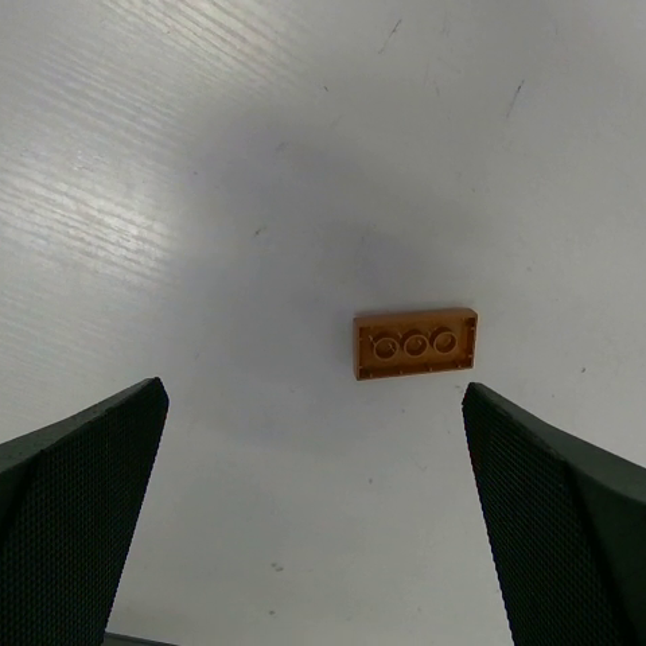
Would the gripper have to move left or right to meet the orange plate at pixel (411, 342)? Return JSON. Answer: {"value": "right"}
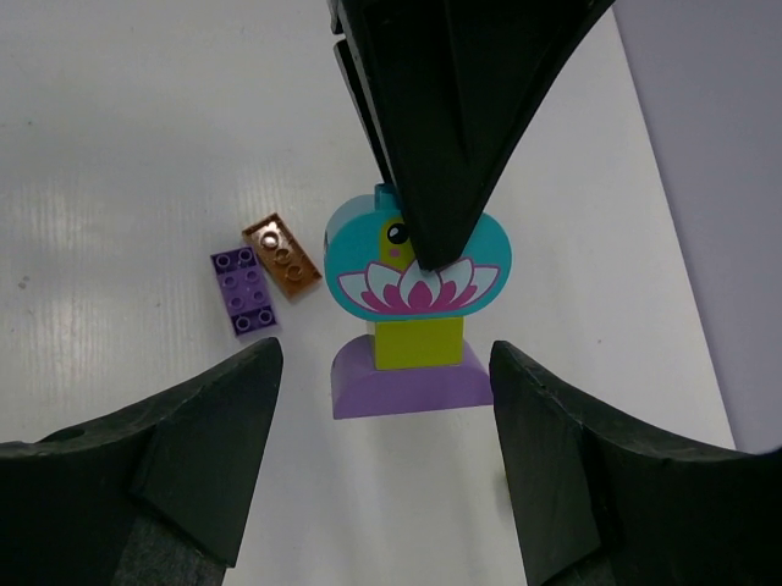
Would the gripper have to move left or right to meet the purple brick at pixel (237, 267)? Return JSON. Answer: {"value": "left"}
